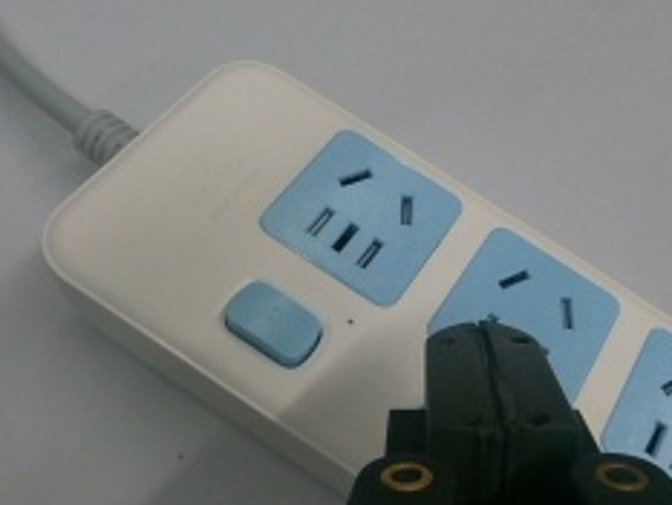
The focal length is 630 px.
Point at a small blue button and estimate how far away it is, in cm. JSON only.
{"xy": [266, 318], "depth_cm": 12.3}
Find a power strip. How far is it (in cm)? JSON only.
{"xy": [266, 249], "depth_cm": 13.0}
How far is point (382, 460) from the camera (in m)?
0.075
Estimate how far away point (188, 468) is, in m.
0.138
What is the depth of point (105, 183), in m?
0.128
